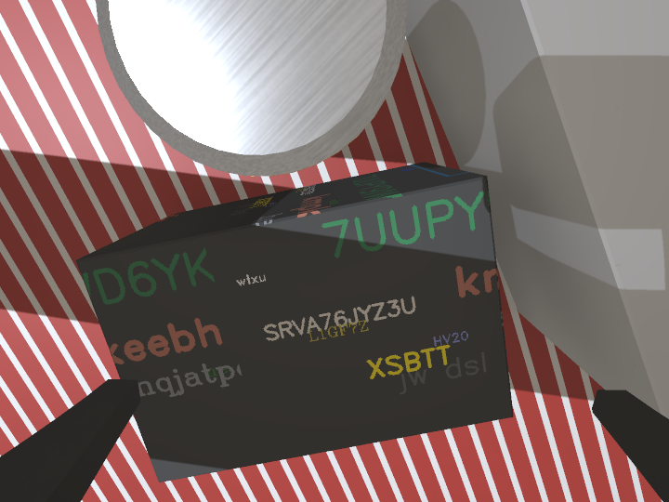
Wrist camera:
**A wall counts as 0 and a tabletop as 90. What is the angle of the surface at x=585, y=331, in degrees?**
0°

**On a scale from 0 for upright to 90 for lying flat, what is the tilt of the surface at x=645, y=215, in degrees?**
90°

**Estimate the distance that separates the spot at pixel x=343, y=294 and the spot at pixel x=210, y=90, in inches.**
3 inches

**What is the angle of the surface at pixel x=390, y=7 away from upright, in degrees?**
46°

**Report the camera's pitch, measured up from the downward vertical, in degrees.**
15°

